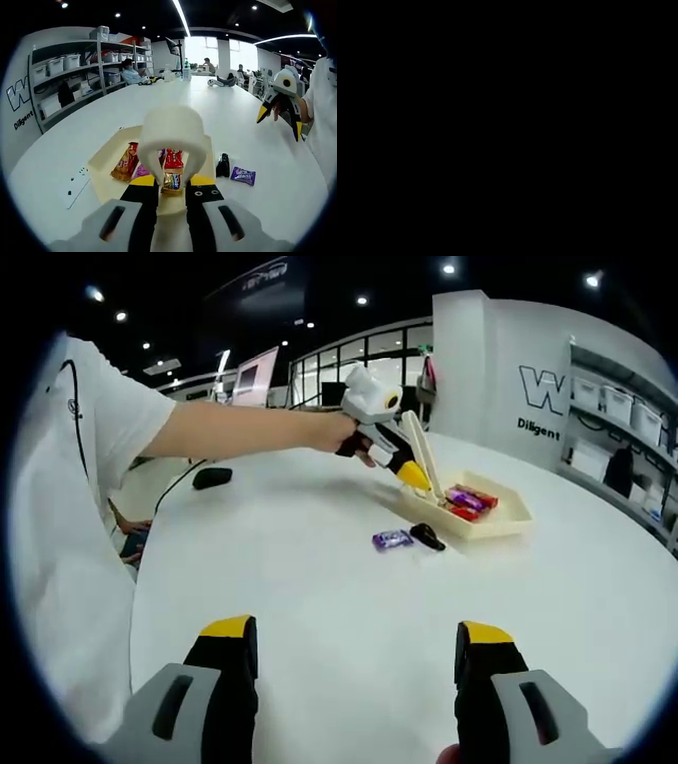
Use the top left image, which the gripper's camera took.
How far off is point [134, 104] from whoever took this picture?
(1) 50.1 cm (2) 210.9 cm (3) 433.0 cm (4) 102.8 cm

1

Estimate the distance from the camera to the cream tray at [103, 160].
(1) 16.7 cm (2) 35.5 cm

1

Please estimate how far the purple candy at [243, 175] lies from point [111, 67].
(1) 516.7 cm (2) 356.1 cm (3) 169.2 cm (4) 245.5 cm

2

